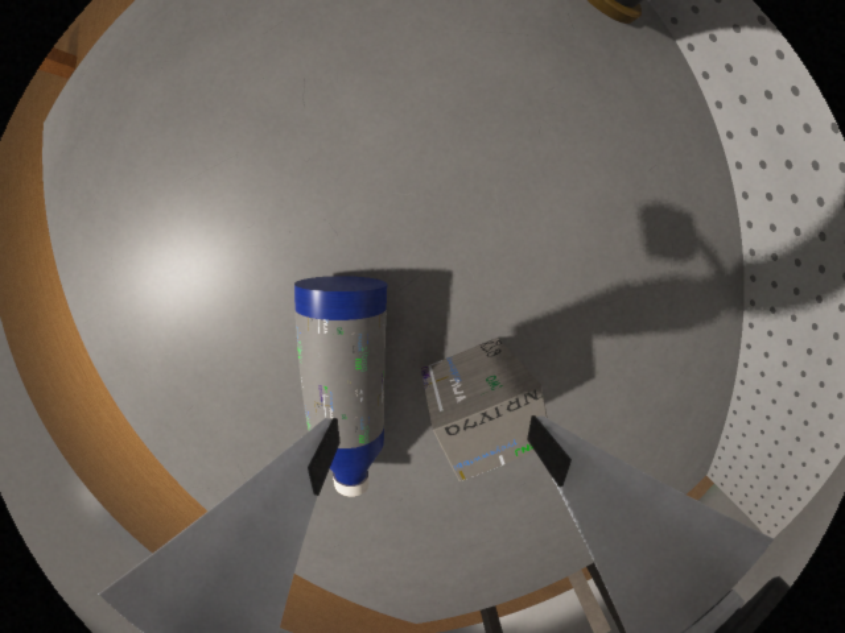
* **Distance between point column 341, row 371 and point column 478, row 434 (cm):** 8.3
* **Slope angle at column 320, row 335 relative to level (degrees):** 13
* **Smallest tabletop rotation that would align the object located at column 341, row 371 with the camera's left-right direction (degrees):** 86
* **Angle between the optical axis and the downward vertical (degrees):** 17
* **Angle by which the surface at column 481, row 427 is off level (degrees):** 0
